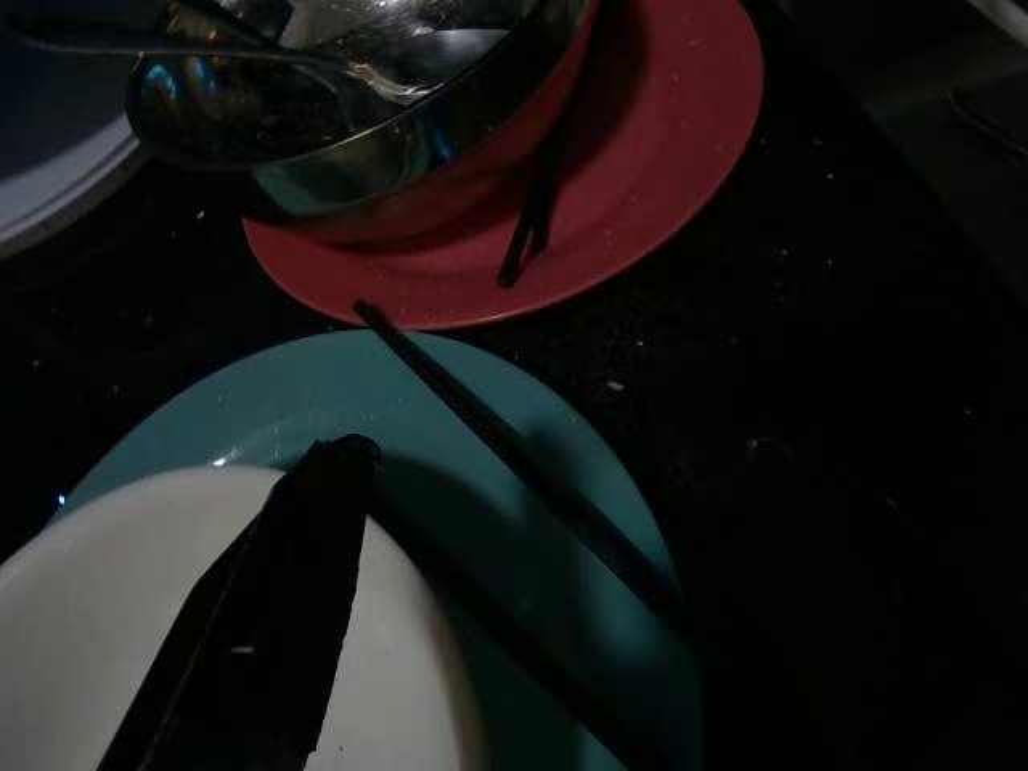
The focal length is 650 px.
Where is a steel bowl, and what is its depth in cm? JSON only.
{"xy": [408, 172], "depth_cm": 18.8}
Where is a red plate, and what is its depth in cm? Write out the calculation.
Location: (669, 108)
Endpoints: (324, 312), (759, 50)
Apparent size = sqrt((759 - 324)^2 + (312 - 50)^2) = 508 px
Real size: about 17.7 cm
Distance from the camera = focal length * real size / apparent size = 650 * 17.7 / 508 = 22.6 cm
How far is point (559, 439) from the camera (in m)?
0.177
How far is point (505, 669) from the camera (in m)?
0.159
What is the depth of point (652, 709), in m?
0.145
